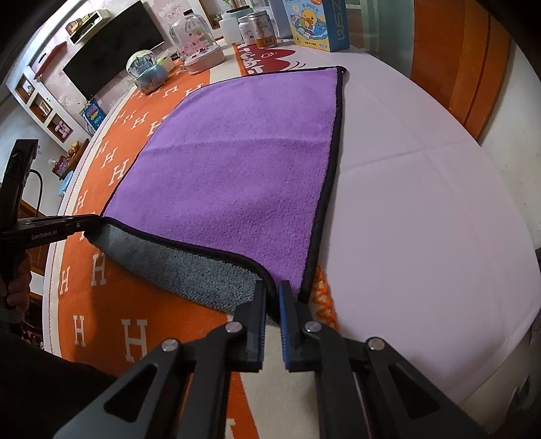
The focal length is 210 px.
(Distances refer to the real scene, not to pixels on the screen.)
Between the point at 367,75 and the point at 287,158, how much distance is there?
0.766 feet

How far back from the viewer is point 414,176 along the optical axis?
5.86 inches

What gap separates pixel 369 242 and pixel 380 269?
0.02m

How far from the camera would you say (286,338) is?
0.07 m

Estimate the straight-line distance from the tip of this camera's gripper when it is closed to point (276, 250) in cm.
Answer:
2.9

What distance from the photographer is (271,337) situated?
12.8 centimetres

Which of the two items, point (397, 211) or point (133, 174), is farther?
point (133, 174)

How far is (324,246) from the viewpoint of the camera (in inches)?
5.76

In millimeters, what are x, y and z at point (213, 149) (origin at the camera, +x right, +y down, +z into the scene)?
(-65, -94, 213)

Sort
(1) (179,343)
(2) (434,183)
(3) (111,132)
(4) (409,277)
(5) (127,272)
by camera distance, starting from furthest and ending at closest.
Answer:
(3) (111,132) > (5) (127,272) > (2) (434,183) > (4) (409,277) > (1) (179,343)

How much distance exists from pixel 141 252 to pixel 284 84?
11.24 inches

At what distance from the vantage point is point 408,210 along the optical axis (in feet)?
0.46

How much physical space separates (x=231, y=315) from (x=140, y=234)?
0.13 m

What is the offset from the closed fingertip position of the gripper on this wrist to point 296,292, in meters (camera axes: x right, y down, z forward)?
(0.015, 0.003, 0.002)

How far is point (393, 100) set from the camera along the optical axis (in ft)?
0.64

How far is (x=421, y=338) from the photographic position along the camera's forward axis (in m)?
0.10

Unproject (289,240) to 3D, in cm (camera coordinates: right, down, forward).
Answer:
(1.3, 0.6, 14.7)

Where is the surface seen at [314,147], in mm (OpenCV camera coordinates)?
(41, -80, 180)

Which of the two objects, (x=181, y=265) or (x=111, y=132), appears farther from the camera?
(x=111, y=132)

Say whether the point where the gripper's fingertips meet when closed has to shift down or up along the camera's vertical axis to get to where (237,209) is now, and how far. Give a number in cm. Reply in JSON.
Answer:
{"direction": "up", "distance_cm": 5.5}

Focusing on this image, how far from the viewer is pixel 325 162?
0.17 metres

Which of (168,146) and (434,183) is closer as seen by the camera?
(434,183)

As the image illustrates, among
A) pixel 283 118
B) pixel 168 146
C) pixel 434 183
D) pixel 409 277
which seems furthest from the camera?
pixel 168 146

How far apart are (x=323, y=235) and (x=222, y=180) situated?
0.11m

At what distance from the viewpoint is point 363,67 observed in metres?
0.24

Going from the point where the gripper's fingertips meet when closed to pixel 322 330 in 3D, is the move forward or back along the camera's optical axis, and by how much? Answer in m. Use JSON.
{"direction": "back", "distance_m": 0.054}

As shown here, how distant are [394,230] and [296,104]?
18.5cm
